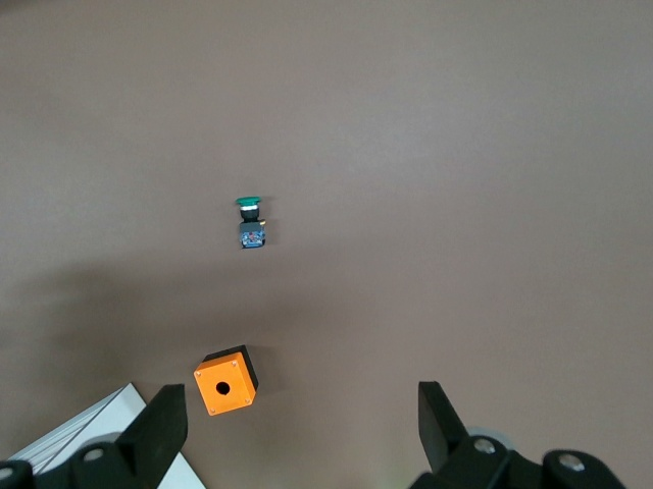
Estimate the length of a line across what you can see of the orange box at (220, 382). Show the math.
Real span ~ 8.7 cm
Edges: (199, 390), (253, 372)
Apparent span = sqrt((253 - 199)**2 + (390 - 372)**2) = 57 px
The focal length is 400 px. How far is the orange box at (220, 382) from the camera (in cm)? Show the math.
Depth = focal length * real span / apparent span = 400 * 8.7 / 57 = 61.1 cm
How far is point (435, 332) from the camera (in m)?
0.658
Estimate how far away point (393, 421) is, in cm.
68.3
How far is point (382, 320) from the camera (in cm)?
65.6
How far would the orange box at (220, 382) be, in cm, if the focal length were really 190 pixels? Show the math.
Depth = focal length * real span / apparent span = 190 * 8.7 / 57 = 29.0 cm
